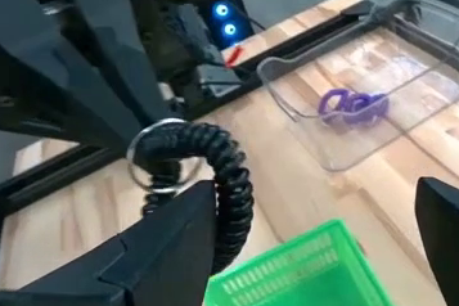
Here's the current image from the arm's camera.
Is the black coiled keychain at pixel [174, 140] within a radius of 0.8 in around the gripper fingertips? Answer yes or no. No.
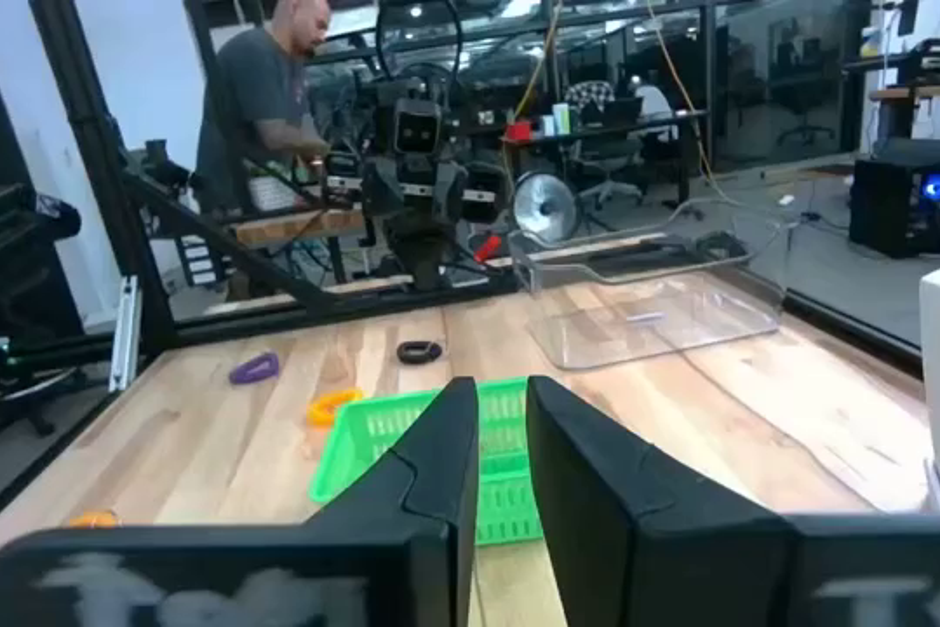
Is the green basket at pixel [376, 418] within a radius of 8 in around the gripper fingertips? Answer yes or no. No.
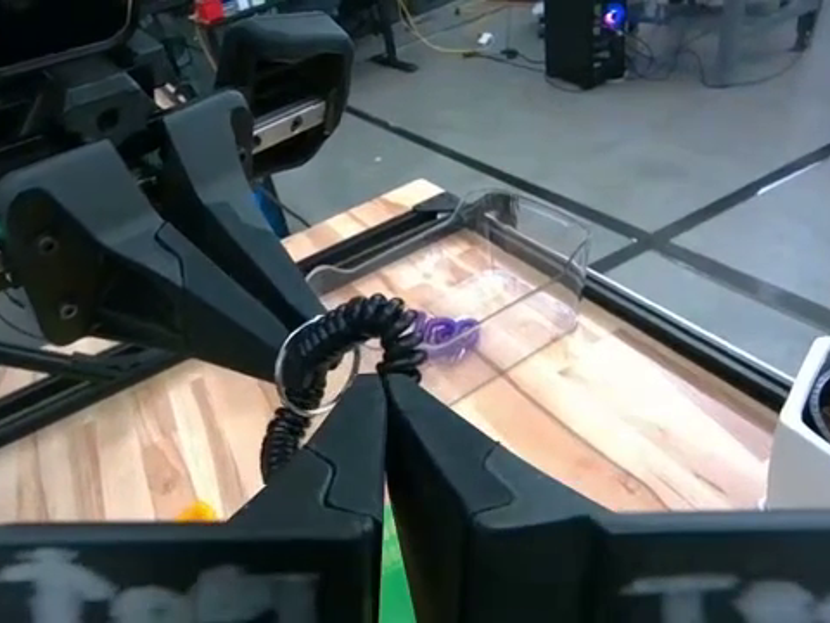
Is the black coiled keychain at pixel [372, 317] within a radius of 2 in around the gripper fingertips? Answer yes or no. Yes.
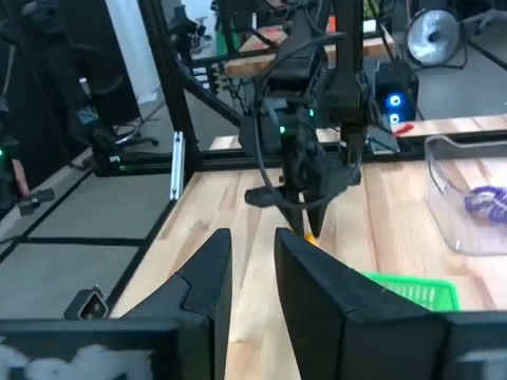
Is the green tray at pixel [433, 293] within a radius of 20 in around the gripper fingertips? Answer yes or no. Yes.
